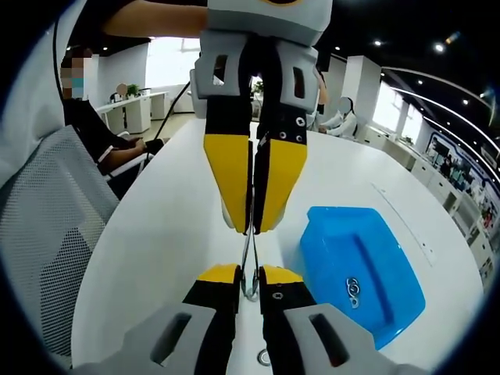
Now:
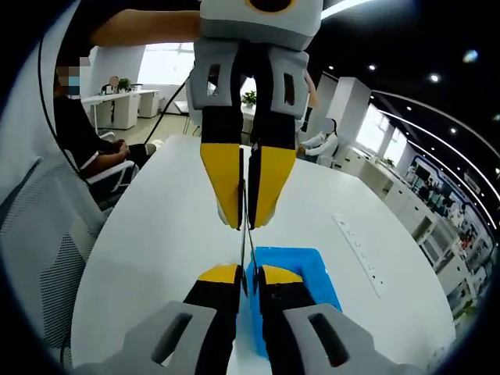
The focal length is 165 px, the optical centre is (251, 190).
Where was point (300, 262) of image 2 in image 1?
[358, 224]
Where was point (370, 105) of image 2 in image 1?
[382, 83]
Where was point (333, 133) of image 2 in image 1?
[351, 112]
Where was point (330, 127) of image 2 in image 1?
[346, 107]
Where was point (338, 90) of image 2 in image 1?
[349, 69]
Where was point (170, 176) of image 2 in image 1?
[193, 152]
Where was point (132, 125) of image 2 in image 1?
[146, 128]
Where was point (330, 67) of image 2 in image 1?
[337, 48]
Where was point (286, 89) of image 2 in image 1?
moved
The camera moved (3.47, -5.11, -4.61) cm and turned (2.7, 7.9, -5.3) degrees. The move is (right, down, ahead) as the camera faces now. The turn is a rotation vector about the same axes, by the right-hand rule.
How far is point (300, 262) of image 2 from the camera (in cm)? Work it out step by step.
Match in image 1: (358, 224)
Lens distortion: too large to triangulate
Depth: about 26.7 cm
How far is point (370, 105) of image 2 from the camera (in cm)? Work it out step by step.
Match in image 1: (382, 83)
Lens distortion: too large to triangulate
Depth: about 362.7 cm
